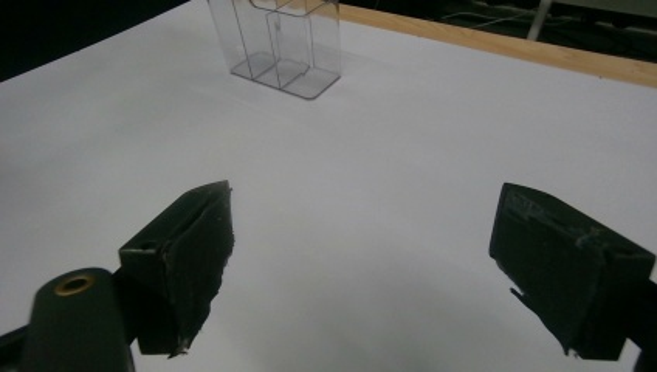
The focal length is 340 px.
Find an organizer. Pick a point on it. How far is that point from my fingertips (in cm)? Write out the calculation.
Where the fingertips would meet: at (354, 211), depth ≈ 11.2 cm
Organizer: at (279, 34), depth ≈ 31.1 cm
Forward = object depth − fingertip depth = 31.1 − 11.2 = 19.9 cm
Right of the fingertips ≈ -5.3 cm
Down from the fingertips ≈ -14.9 cm
Straight-line distance = √(forward² + right² + down²) = √(19.9² + (-5.3)² + (-14.9)²) = 25.4 cm
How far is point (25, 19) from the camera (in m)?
0.514
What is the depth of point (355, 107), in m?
0.336
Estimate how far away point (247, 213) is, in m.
0.257
